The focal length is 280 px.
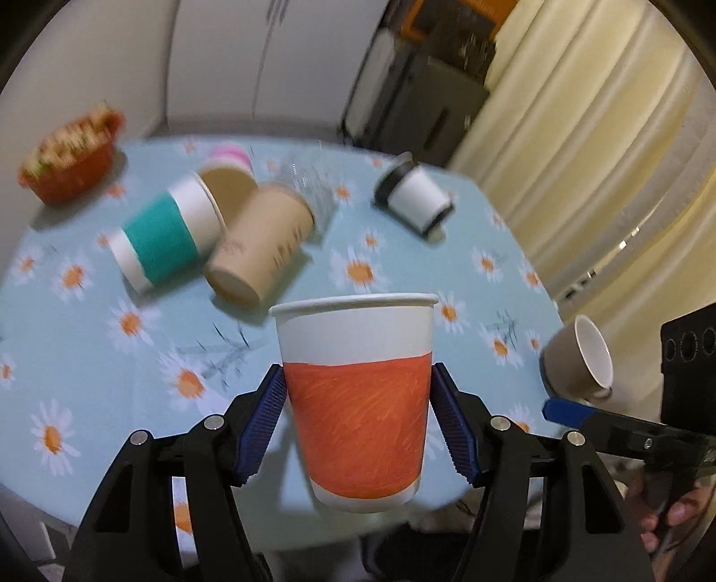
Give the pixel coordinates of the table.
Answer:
[90, 358]

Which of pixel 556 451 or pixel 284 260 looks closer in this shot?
pixel 556 451

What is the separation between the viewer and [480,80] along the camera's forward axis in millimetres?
819

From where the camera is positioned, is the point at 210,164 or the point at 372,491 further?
the point at 210,164

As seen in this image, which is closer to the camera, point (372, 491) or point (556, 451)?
point (556, 451)

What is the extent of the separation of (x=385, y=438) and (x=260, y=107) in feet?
5.226

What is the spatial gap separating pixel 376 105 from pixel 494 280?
1.129 m

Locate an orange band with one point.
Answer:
(358, 412)

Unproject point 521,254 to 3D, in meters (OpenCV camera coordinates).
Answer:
(0.284, -0.079, 0.424)

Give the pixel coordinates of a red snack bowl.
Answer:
(75, 169)

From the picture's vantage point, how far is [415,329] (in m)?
0.097

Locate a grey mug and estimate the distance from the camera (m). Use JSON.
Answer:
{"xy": [577, 363], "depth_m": 0.226}

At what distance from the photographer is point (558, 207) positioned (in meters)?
0.718

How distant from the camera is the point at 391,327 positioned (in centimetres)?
9.2

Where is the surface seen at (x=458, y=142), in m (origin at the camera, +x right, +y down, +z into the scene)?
(0.447, -0.712, 1.050)

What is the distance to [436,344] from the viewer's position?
0.257 meters

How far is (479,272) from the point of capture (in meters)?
0.346

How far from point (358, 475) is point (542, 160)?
1.074 m

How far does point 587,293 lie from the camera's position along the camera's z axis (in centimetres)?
65.3

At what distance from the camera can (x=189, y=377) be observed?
16.8 centimetres

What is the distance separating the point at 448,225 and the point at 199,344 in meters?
0.356
